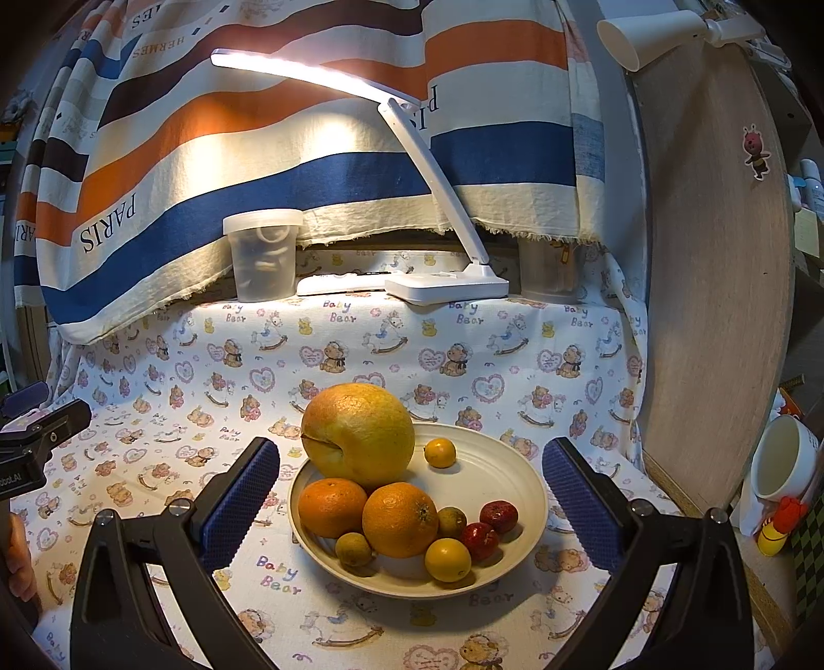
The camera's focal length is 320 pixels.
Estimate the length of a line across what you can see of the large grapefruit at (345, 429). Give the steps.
Actual span ≈ 8.7 cm
Endpoints: (302, 416), (413, 450)
Span in pixels = √((413 - 302)² + (450 - 416)²) = 116 px
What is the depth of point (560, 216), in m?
0.256
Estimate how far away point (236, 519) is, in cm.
7.1
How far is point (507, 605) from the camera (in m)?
0.137
